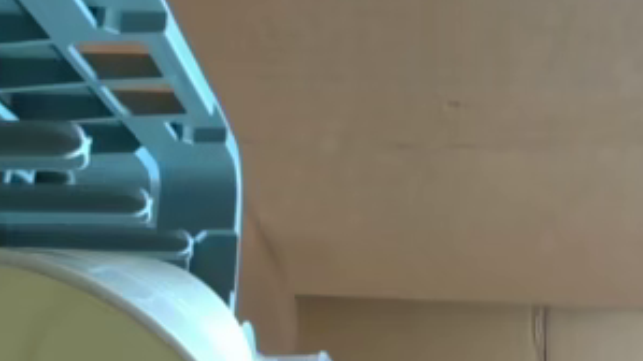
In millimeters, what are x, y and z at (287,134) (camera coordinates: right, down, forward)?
(-36, -46, 703)

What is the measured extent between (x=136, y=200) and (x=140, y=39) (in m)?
0.054

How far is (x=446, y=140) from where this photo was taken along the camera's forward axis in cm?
69.6

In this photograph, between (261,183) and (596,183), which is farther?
(261,183)

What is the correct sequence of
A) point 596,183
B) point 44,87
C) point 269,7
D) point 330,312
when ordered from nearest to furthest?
point 44,87 → point 269,7 → point 596,183 → point 330,312

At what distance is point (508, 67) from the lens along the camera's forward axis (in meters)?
0.566

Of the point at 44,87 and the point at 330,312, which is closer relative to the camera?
the point at 44,87

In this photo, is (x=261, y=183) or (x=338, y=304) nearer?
(x=261, y=183)

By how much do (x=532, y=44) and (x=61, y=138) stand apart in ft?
1.409

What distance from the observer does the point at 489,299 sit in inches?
51.89

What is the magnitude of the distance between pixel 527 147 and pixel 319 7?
0.297 meters

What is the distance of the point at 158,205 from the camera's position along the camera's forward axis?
338 millimetres

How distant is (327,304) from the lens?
4.580ft

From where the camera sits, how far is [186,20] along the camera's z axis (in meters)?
0.524

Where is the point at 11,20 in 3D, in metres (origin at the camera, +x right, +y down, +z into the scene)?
(-0.104, -0.054, 0.227)

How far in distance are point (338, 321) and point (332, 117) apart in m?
0.796

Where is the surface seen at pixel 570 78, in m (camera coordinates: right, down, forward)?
(0.196, -0.080, 0.575)

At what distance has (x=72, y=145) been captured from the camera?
0.573 feet

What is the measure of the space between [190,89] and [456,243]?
2.613ft

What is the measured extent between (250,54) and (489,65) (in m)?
0.189

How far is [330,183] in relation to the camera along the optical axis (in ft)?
2.708

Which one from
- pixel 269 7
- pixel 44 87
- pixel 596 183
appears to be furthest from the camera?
pixel 596 183

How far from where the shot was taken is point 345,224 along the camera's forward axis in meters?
0.961
